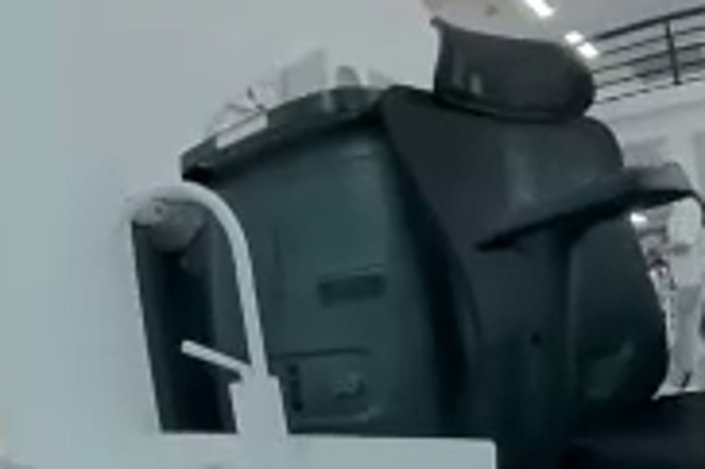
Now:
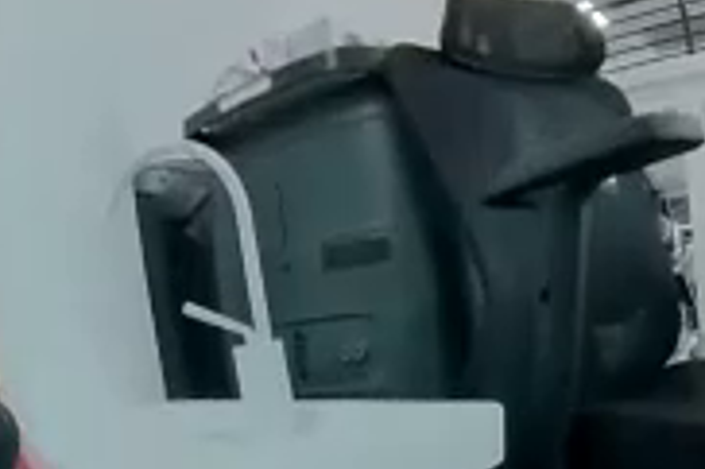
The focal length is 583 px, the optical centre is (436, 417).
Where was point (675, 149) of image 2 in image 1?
[664, 198]
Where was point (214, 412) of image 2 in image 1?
[209, 446]
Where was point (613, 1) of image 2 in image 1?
[602, 33]
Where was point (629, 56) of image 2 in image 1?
[618, 87]
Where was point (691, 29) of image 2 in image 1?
[678, 60]
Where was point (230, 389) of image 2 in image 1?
[225, 423]
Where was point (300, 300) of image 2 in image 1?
[295, 333]
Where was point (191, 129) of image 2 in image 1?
[188, 166]
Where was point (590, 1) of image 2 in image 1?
[579, 34]
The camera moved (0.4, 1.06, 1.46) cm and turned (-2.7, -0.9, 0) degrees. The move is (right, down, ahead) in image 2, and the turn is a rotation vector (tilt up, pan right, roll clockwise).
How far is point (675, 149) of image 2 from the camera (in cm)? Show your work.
In image 1: (664, 198)
Lens distortion: too large to triangulate
Depth by eye ≈ 42.5 cm
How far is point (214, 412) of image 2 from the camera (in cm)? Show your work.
In image 1: (209, 446)
Lens distortion: too large to triangulate
Depth by eye ≈ 79.8 cm
